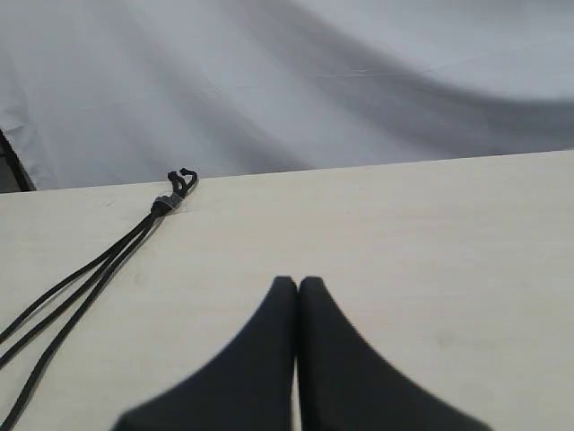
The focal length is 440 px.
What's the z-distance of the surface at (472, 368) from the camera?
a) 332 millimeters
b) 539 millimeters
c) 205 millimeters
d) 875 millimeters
a) 332 millimeters
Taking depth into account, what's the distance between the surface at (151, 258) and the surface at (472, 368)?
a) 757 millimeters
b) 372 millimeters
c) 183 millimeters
b) 372 millimeters
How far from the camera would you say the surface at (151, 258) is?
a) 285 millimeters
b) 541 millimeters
b) 541 millimeters
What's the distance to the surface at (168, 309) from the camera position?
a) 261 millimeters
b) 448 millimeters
b) 448 millimeters
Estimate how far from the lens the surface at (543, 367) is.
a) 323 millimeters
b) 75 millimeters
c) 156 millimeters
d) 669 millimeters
a) 323 millimeters
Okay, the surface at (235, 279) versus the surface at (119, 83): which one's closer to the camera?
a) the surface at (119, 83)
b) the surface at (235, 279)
b) the surface at (235, 279)
